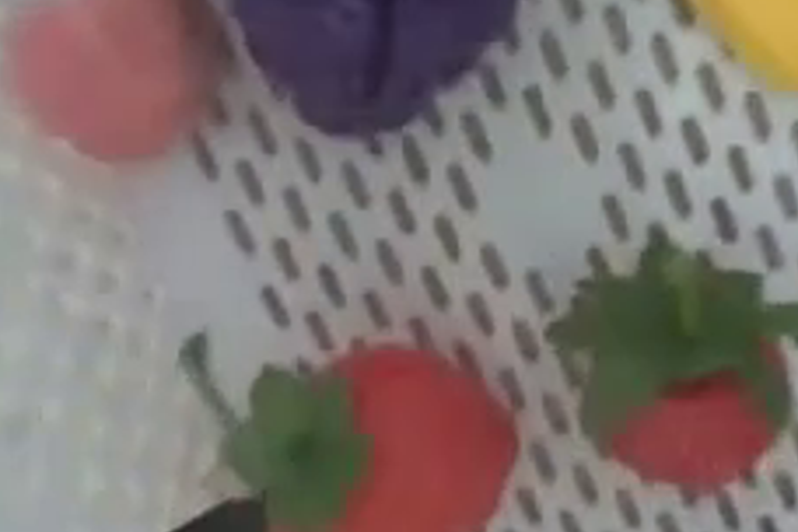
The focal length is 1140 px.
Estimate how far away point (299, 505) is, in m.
0.192
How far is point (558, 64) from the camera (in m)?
0.191
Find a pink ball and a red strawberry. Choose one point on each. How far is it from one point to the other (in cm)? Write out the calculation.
Pink ball: at (117, 54), depth ≈ 17.6 cm
Red strawberry: at (372, 442), depth ≈ 18.9 cm
Difference in the image plane ≈ 7.3 cm
Depth difference = 18.9 - 17.6 = 1.3 cm
Total distance = sqrt(difference in the image plane^2 + depth difference^2) = sqrt(7.3^2 + 1.3^2) = 7.4 cm
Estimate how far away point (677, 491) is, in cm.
21.0
